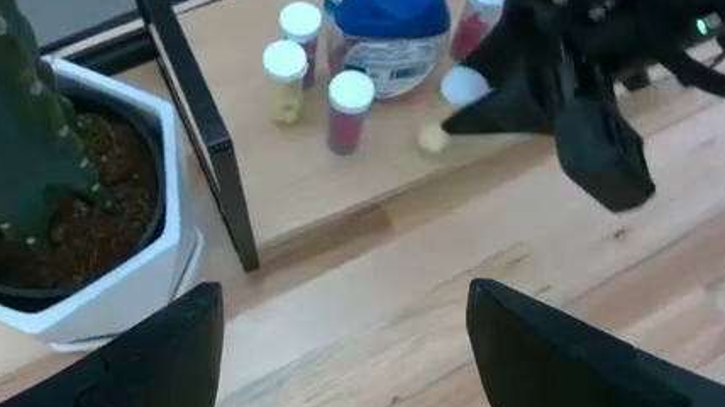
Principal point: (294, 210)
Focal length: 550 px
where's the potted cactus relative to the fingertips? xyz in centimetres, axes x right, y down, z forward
[-12.6, -0.7, 15.0]
